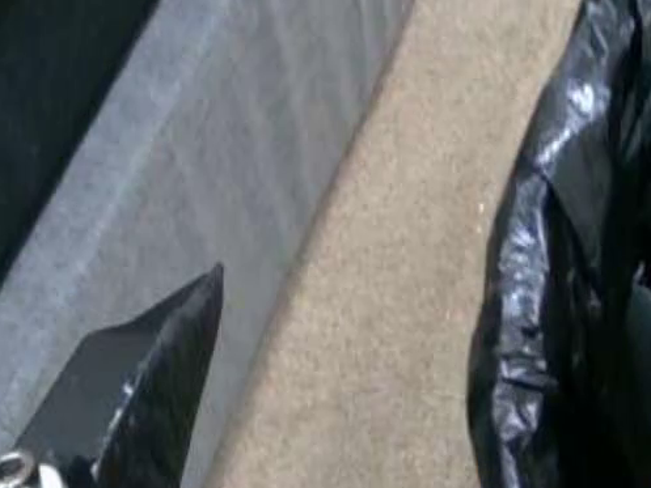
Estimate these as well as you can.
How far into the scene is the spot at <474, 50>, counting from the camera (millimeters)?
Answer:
Roughly 562mm.
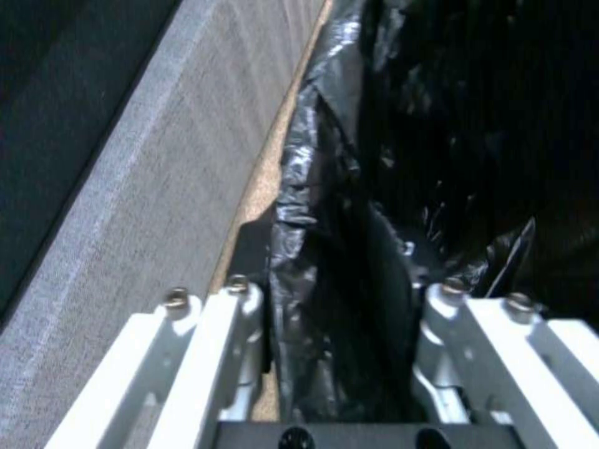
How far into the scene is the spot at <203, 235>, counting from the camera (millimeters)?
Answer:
Roughly 361mm.
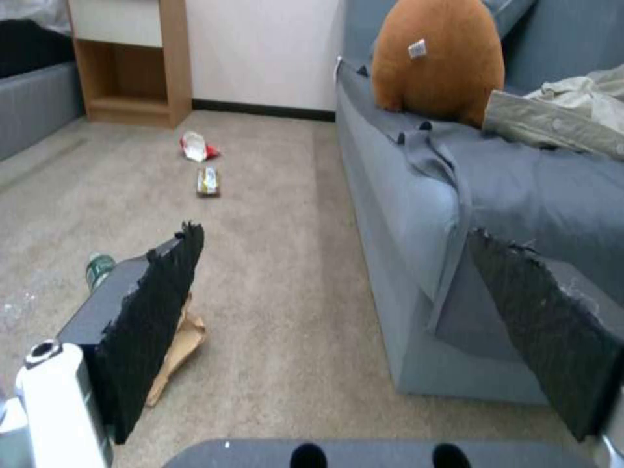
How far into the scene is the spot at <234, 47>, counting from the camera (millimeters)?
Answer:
Roughly 1702mm.
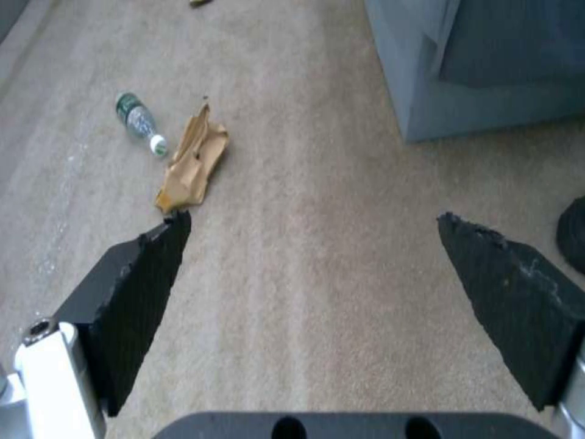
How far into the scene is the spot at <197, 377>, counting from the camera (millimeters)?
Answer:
Roughly 441mm.
